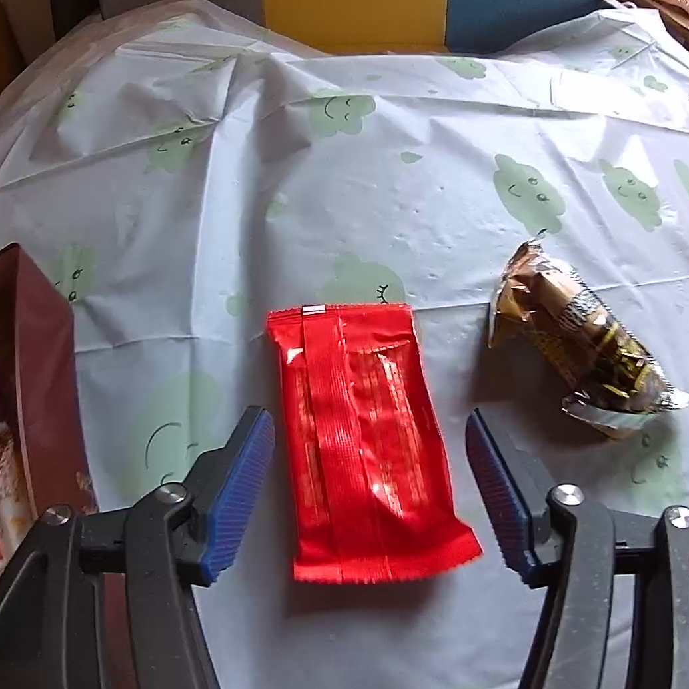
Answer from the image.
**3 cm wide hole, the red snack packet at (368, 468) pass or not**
No

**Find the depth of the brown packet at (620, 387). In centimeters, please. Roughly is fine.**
Around 13 cm

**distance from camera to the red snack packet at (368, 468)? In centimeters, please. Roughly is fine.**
Around 13 cm

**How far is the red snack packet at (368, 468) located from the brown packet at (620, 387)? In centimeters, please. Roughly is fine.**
Around 10 cm

